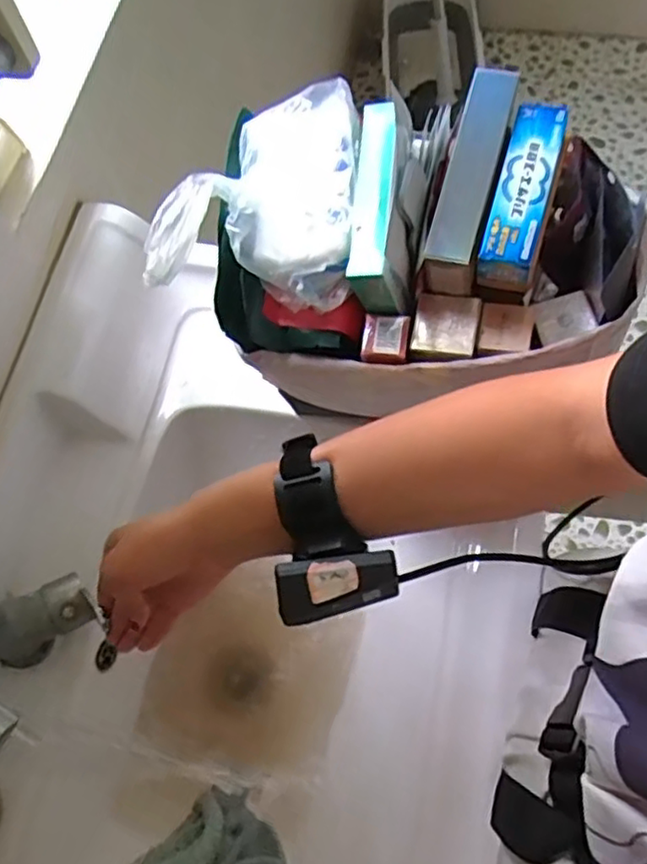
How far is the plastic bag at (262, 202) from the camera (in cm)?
42.7
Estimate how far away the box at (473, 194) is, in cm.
42.0
